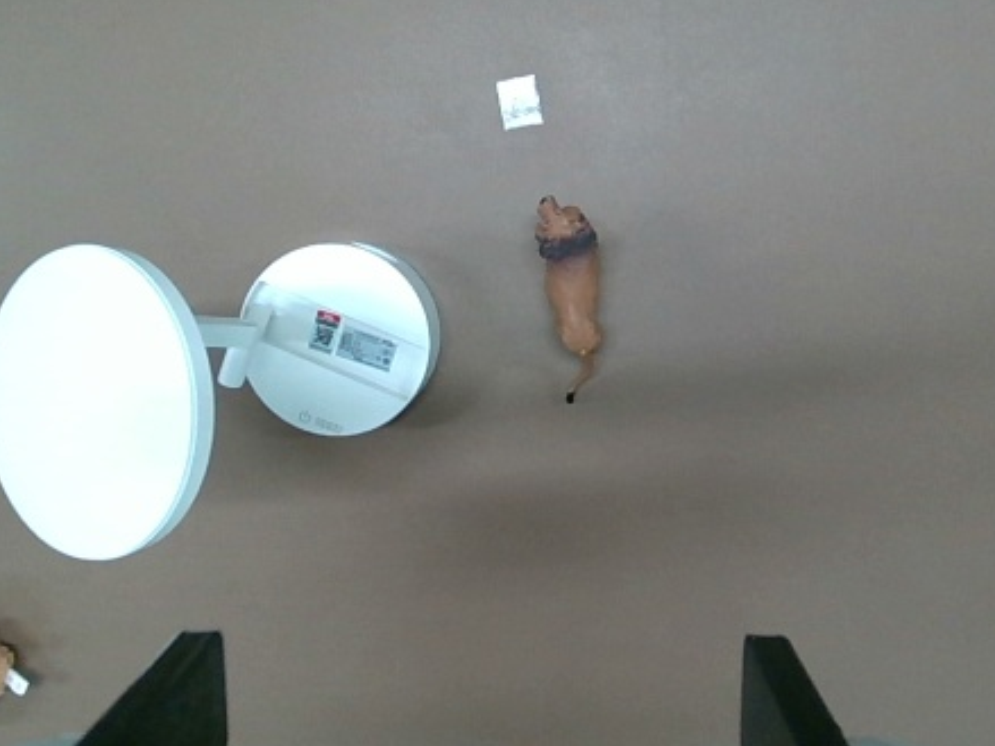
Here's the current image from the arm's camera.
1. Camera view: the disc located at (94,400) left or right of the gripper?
Left
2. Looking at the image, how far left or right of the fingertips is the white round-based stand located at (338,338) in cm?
Left by 11.3 cm
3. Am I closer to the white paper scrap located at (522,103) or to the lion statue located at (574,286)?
The lion statue
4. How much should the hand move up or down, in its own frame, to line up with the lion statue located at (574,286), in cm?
Up by 5.3 cm
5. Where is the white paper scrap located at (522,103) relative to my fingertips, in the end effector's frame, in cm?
Left by 0.2 cm / up by 16.3 cm / forward by 38.8 cm
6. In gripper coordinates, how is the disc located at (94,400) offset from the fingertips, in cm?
Left by 15.4 cm / up by 2.0 cm / forward by 15.7 cm
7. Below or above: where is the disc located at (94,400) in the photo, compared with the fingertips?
Above
